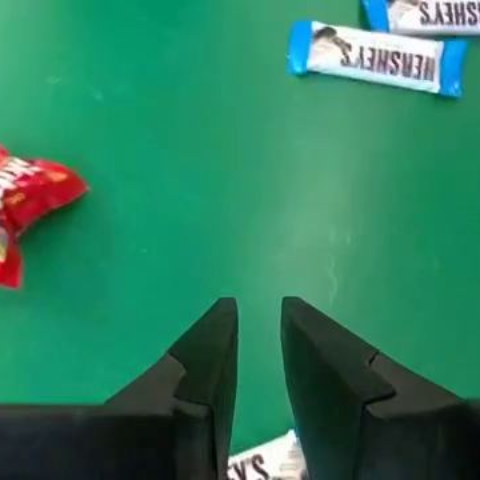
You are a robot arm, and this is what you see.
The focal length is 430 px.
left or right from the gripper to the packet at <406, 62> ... right
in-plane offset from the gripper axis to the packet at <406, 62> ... right: 8.8 centimetres, up: 6.9 centimetres
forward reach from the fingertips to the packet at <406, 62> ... 15.5 centimetres
